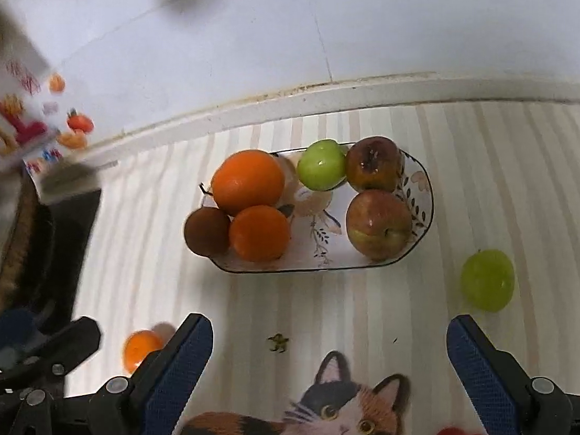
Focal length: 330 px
Operator: When you look at this picture and think about how far things are from the camera, which would you say is nearer, the calico cat or the glossy floral plate? Answer in a sentence.
Robot: The calico cat is closer.
Operator: What's the length of the vector from the glossy floral plate @ <320, 245> to the green apple @ <320, 170>? Roughly is fine. Tell me briefly.
Robot: Roughly 82 mm.
Operator: How much is the width of the green apple @ <320, 170>? Roughly is fine. Answer in a sentence.
Robot: That'd be about 53 mm.
